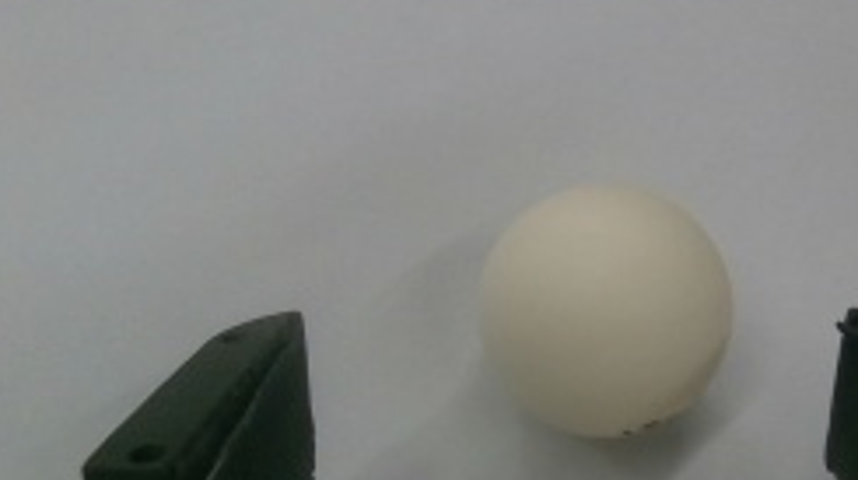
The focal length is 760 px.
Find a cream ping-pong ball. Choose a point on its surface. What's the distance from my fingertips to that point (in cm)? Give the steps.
Where the fingertips would meet: at (562, 362), depth ≈ 11.4 cm
Cream ping-pong ball: at (607, 303), depth ≈ 10.7 cm
Ahead = object depth - fingertip depth = 10.7 - 11.4 = -0.7 cm
Right of the fingertips ≈ 0.6 cm
Down from the fingertips ≈ -0.9 cm
Distance = √(ahead² + right² + down²) = √((-0.7)² + 0.6² + (-0.9)²) = 1.3 cm
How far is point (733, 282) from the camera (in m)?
0.153
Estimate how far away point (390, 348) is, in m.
0.141
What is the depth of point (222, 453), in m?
0.071
